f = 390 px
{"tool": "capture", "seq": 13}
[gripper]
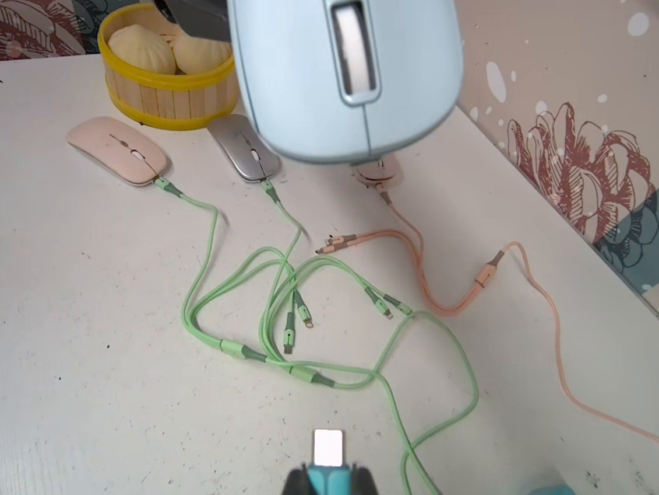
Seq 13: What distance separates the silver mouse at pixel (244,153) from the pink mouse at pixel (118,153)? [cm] 13.6 cm
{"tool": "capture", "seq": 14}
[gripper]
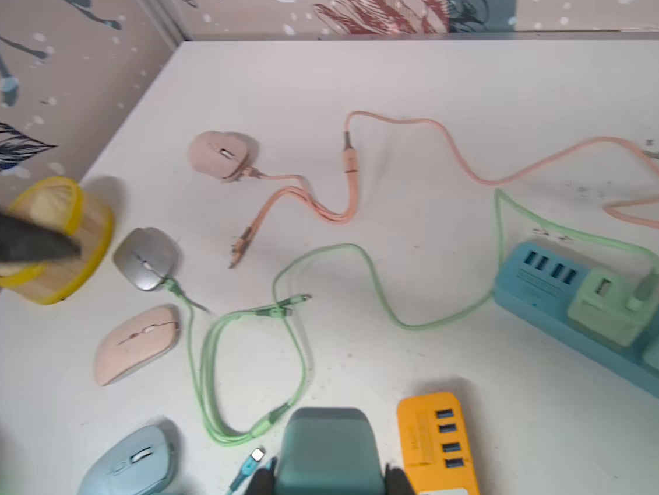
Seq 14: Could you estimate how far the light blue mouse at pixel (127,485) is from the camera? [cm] 36.0 cm
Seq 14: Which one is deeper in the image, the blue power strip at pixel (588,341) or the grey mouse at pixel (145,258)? the grey mouse
